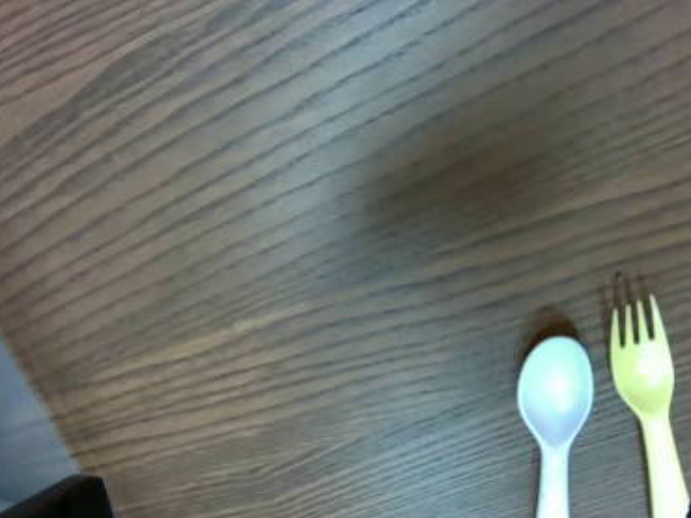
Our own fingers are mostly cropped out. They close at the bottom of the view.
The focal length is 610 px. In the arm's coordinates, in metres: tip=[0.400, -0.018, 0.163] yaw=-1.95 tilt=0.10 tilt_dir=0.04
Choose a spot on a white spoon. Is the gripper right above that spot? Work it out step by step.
White spoon: at (557, 369)
Where the gripper would land: (407, 238)
Gap right in the picture ≈ 0.065 m
Gap up in the picture ≈ -0.054 m
Picture right, in the arm's axes = (cos(yaw), sin(yaw)) = (cos(-1.95), sin(-1.95)) = (-0.370, -0.929)
Picture up, in the arm's axes = (-sin(yaw), cos(yaw)) = (0.929, -0.370)
Move = gap right × picture right + gap up × picture up = 0.065 × (-0.370, -0.929) + (-0.054) × (0.929, -0.370) = (-0.074, -0.040) m
New position = tip + move = (0.400, -0.018) + (-0.074, -0.040) = (0.326, -0.058) m
Length of the move = √((-0.074)² + (-0.040)²) = 0.084 m
Lined up (within 0.02 m)? 0.084 ≥ 0.02, so no
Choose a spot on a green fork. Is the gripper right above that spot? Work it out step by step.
Green fork: at (641, 358)
Where the gripper would land: (407, 238)
Gap right in the picture ≈ 0.101 m
Gap up in the picture ≈ -0.048 m
Picture right, in the arm's axes = (cos(yaw), sin(yaw)) = (cos(-1.95), sin(-1.95)) = (-0.370, -0.929)
Picture up, in the arm's axes = (-sin(yaw), cos(yaw)) = (0.929, -0.370)
Move = gap right × picture right + gap up × picture up = 0.101 × (-0.370, -0.929) + (-0.048) × (0.929, -0.370) = (-0.082, -0.076) m
New position = tip + move = (0.400, -0.018) + (-0.082, -0.076) = (0.318, -0.094) m
Length of the move = √((-0.082)² + (-0.076)²) = 0.112 m
Lined up (within 0.02 m)? 0.112 ≥ 0.02, so no
